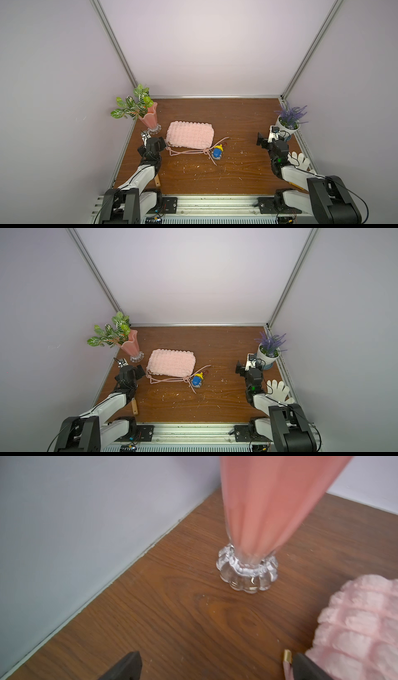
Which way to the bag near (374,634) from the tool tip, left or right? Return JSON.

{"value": "right"}

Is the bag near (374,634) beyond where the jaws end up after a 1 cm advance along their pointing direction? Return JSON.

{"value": true}

